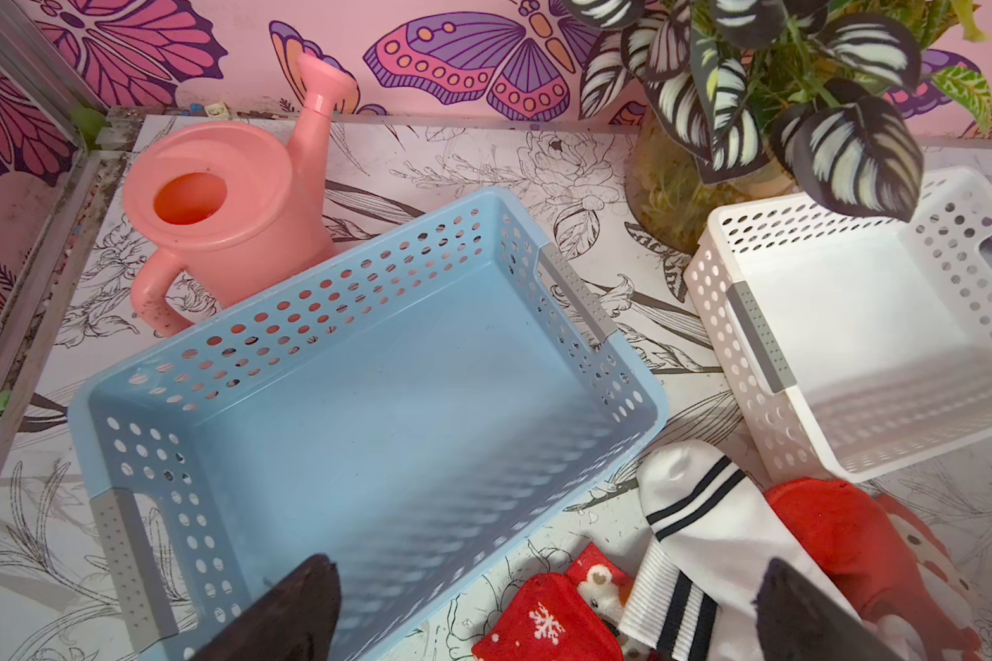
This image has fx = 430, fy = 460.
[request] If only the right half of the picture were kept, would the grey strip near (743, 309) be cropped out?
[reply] no
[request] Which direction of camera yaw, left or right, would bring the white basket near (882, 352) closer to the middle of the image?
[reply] right
